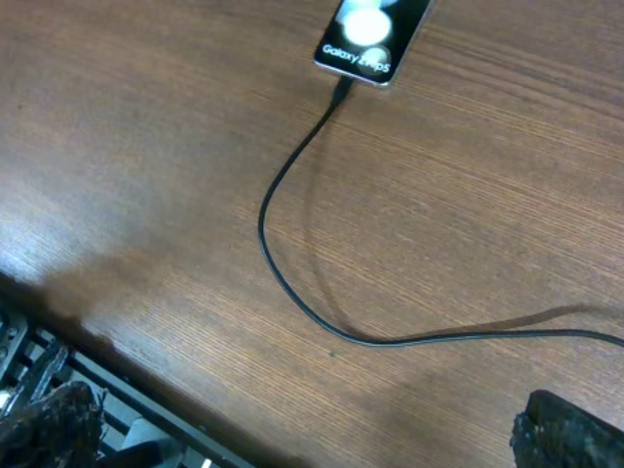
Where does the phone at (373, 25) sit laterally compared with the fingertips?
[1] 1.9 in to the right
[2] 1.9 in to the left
1
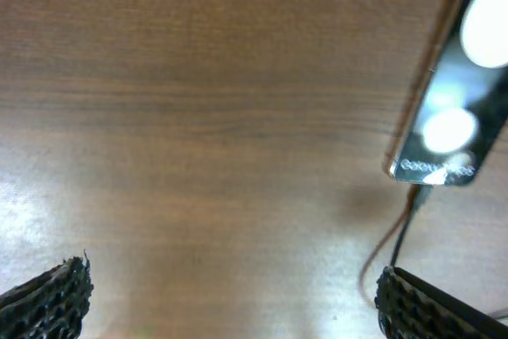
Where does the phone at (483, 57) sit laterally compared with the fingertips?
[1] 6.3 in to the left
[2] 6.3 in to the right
2
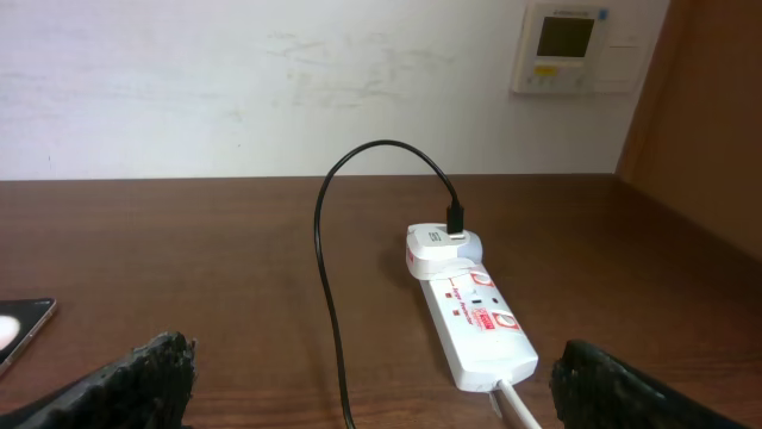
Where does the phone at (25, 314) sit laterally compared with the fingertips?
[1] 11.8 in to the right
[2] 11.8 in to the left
2
